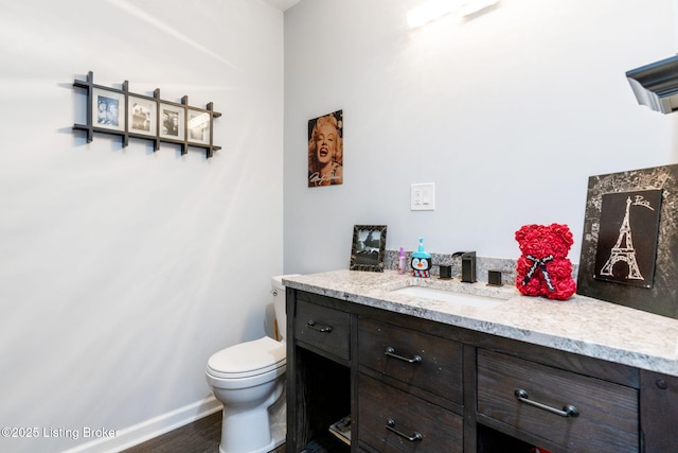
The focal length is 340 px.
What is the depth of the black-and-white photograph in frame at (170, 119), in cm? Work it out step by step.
Edge pixels: (172, 105), (172, 138)
Actual span ≈ 18.2 cm
Apparent span = 138 − 105 = 33 px
Depth = focal length × actual span / apparent span = 340 × 18.2 / 33 = 187.5 cm
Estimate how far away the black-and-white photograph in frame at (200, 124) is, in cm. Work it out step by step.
Edge pixels: (199, 111), (198, 143)
Actual span ≈ 18.3 cm
Apparent span = √((199 − 198)² + (143 − 111)²) = 32 px
Depth = focal length × actual span / apparent span = 340 × 18.3 / 32 = 194.4 cm
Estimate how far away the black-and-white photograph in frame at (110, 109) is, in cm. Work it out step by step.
Edge pixels: (107, 90), (107, 128)
Actual span ≈ 18.3 cm
Apparent span = 128 − 90 = 38 px
Depth = focal length × actual span / apparent span = 340 × 18.3 / 38 = 163.7 cm
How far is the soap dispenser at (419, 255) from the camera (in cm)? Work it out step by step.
Edge pixels: (422, 237), (421, 277)
Actual span ≈ 18.0 cm
Apparent span = √((422 − 421)² + (277 − 237)²) = 40 px
Depth = focal length × actual span / apparent span = 340 × 18.0 / 40 = 153.0 cm
